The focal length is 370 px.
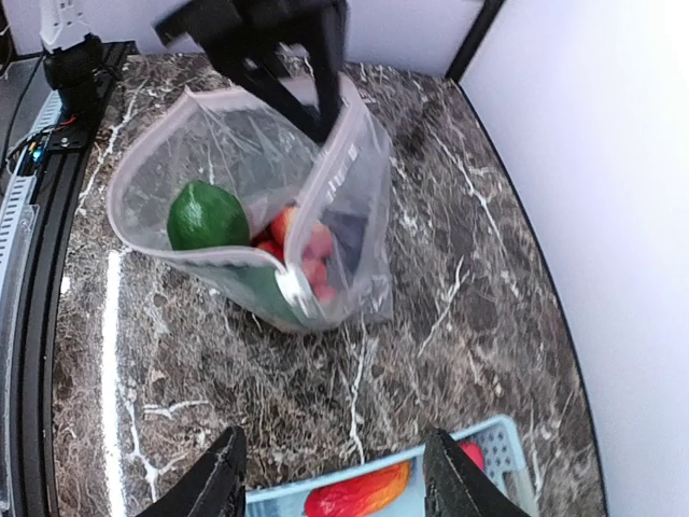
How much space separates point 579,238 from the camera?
0.51 m

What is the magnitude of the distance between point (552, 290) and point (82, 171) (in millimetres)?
742

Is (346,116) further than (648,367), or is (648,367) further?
(648,367)

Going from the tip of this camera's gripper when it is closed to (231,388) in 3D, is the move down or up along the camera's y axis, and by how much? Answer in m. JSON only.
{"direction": "down", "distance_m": 0.082}

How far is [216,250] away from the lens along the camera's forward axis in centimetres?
17.4

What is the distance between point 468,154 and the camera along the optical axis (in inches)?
24.79

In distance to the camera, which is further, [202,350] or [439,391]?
[439,391]

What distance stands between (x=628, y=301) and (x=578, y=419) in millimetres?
190

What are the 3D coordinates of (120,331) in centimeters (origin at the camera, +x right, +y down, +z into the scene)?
(-23.4, 7.8, 35.2)

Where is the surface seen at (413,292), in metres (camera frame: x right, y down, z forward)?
(0.102, 0.042, 0.465)

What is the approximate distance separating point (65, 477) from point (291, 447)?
0.25 meters

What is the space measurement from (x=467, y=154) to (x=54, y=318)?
0.69 meters

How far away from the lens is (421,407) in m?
0.40

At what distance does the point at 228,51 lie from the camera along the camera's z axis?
15.5 centimetres

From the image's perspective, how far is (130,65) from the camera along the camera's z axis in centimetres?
54.5

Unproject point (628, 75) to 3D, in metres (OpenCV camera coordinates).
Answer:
(0.436, -0.272, 0.379)

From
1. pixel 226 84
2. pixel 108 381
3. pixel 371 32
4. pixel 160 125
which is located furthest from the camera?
pixel 371 32

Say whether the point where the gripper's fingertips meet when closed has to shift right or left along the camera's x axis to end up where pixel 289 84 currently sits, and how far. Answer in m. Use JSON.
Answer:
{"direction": "left", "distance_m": 0.025}

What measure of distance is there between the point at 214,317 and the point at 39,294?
0.22 m

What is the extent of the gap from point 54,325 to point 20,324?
0.05 m

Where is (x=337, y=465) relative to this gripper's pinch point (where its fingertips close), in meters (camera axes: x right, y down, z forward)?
(0.003, 0.164, 0.252)

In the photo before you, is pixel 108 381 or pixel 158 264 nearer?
pixel 108 381

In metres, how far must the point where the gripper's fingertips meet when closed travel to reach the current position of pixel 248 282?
0.13

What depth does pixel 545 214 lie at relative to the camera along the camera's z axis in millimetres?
580

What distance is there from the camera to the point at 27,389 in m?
0.29

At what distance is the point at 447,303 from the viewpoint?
47.0 centimetres

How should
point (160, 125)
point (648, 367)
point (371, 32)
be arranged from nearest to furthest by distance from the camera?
point (160, 125)
point (648, 367)
point (371, 32)
